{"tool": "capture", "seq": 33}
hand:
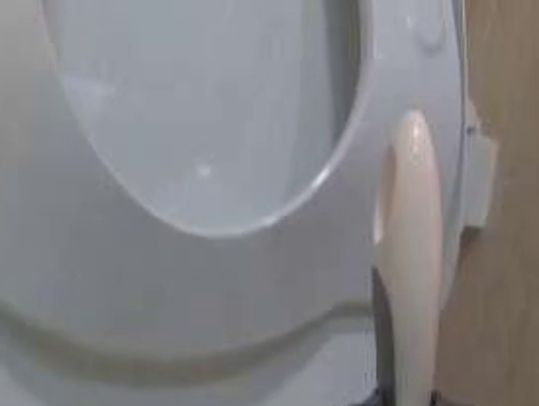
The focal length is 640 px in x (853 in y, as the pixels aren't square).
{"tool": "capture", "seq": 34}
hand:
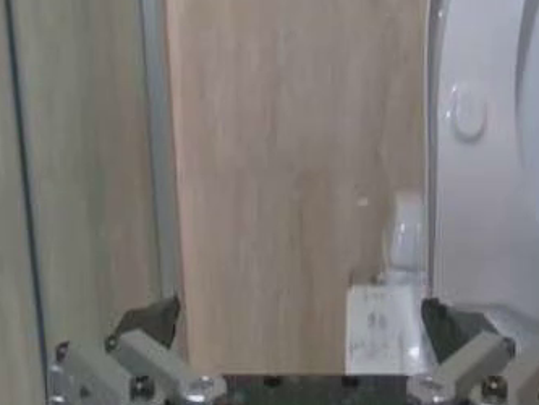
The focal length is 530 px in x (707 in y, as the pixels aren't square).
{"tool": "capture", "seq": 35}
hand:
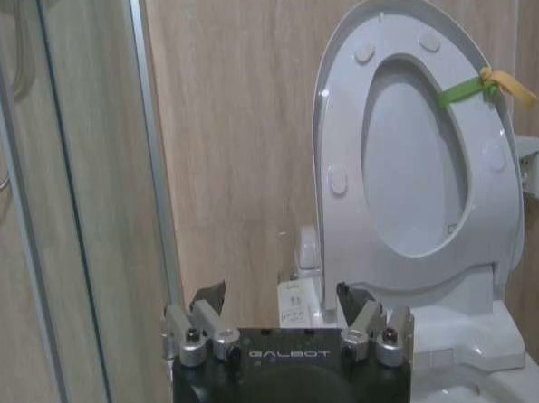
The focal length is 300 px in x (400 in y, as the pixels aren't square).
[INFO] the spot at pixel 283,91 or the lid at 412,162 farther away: the spot at pixel 283,91
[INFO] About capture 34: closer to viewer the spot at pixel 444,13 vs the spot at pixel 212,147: the spot at pixel 444,13
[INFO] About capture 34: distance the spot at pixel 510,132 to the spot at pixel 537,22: 12.6 cm
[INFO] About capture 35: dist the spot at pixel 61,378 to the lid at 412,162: 72.4 cm
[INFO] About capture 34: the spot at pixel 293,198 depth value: 92.3 cm
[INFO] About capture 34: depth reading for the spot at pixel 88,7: 76.3 cm
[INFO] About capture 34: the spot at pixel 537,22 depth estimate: 57.7 cm
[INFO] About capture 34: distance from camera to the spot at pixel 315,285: 94.9 cm
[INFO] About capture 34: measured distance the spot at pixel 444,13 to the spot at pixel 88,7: 50.4 cm
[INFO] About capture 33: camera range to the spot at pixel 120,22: 39.9 cm
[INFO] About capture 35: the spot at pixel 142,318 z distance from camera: 86.2 cm
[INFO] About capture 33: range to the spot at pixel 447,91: 43.7 cm
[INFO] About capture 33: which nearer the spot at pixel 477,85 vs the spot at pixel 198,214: the spot at pixel 198,214
